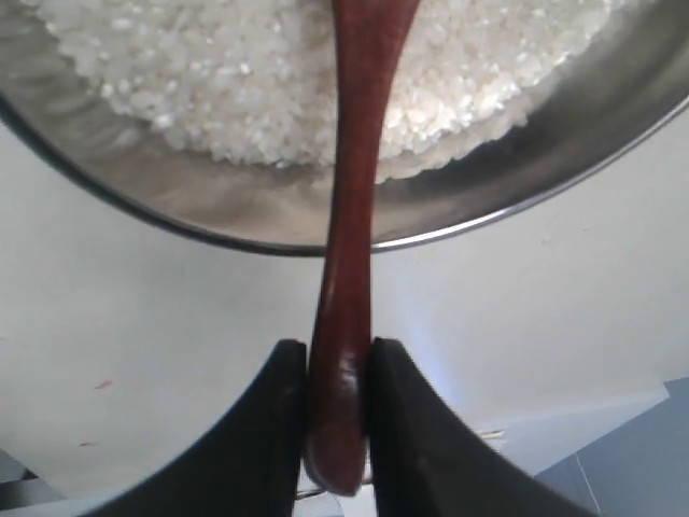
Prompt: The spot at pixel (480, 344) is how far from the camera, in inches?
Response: I'd say 15.6 in.

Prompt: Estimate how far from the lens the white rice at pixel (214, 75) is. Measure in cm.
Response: Its depth is about 10.8 cm.

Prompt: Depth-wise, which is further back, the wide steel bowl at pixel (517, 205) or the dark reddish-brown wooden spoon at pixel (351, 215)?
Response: the wide steel bowl

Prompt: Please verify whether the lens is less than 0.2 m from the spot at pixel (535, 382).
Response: No

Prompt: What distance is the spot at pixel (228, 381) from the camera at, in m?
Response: 0.355 m, roughly.

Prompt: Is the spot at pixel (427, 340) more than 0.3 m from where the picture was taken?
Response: Yes

